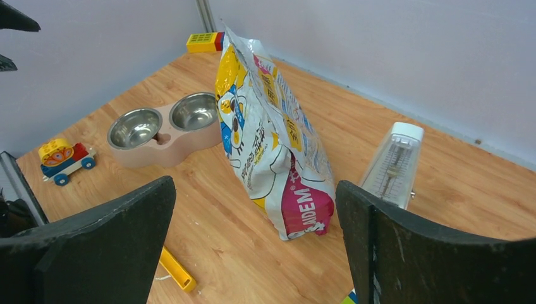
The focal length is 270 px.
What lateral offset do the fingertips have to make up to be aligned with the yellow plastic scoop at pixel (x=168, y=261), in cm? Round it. 16 cm to the left
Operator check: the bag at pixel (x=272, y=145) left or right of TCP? right
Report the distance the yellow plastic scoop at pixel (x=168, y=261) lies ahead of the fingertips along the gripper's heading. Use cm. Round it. 7 cm
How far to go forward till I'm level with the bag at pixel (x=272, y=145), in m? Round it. 0.12 m
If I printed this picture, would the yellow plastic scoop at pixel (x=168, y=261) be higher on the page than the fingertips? no
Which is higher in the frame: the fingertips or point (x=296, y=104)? point (x=296, y=104)
